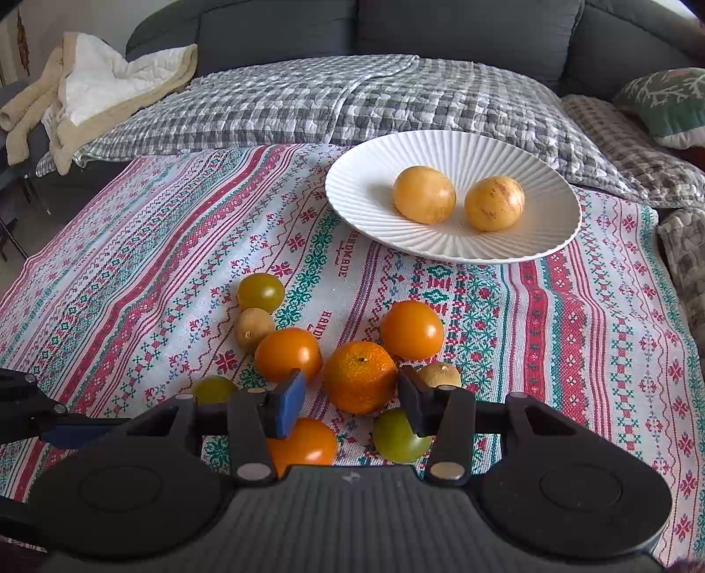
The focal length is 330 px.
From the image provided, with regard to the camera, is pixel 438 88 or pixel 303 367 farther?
pixel 438 88

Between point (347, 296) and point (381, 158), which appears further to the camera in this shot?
point (381, 158)

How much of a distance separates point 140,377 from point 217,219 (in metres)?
0.172

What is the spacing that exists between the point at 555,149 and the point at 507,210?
165 mm

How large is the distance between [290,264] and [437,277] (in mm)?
113

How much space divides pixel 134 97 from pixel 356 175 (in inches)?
39.74

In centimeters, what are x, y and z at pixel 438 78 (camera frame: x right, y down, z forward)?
(16.0, -39.9, 48.0)

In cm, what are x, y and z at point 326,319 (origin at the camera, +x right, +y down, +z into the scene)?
(-1.5, 1.3, 21.4)

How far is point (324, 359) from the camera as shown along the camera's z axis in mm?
193

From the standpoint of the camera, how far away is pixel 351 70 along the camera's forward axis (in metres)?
0.510

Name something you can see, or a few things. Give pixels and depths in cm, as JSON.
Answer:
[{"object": "dimpled mandarin", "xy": [359, 377], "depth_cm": 15.4}, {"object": "grey checked quilt", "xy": [308, 101], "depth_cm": 37.6}, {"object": "white ribbed plate", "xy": [352, 206], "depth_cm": 24.0}]

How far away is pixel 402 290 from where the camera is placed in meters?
0.218

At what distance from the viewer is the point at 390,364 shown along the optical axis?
0.160 m

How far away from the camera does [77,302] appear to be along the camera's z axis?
24.5 centimetres

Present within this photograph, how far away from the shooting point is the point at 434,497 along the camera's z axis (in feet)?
0.155

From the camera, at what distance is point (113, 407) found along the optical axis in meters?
0.169

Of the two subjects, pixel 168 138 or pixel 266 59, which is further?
pixel 266 59

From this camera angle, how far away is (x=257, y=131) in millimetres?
394
